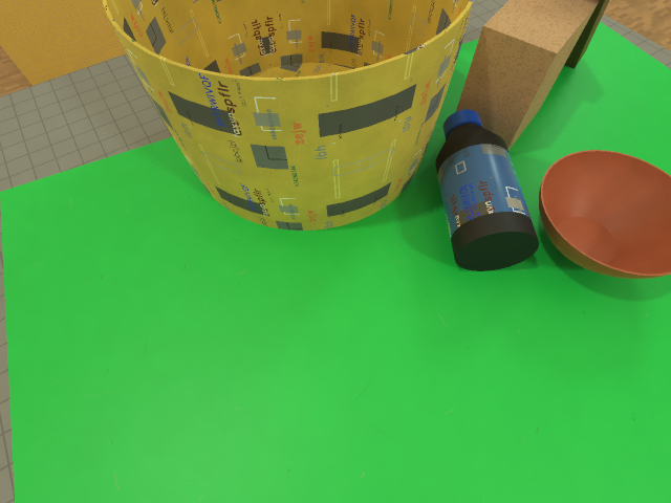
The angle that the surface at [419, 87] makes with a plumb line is 1°.
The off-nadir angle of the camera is 30°.
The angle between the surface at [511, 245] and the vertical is 0°.
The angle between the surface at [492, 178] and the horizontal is 4°.
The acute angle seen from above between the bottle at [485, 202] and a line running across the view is 89°.
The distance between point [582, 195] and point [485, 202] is 10.7 cm.
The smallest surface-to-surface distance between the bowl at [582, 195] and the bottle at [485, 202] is 0.8 cm.
